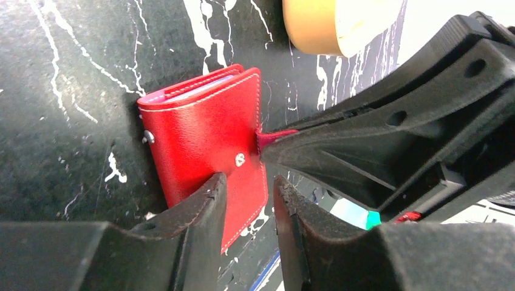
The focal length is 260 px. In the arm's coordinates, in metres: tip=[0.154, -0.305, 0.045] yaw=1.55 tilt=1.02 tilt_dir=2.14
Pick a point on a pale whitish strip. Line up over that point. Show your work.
Pale whitish strip: pixel (122, 177)
Where the gripper would land: (229, 172)
Offset right in the image ≈ -0.054 m
Offset up in the image ≈ 0.015 m
Image right, in the arm's axes = (cos(yaw), sin(yaw)) = (cos(1.55), sin(1.55)) = (0.021, 1.000)
Image up, in the arm's axes = (-sin(yaw), cos(yaw)) = (-1.000, 0.021)
Move = offset right × image right + offset up × image up = -0.054 × (0.021, 1.000) + 0.015 × (-1.000, 0.021) = (-0.016, -0.054) m
Target = tip + move = (0.154, -0.305) + (-0.016, -0.054) = (0.138, -0.359) m
Distance to move = √((-0.016)² + (-0.054)²) = 0.056 m
Already lined up (within 0.02 m)? 0.056 ≥ 0.02, so no
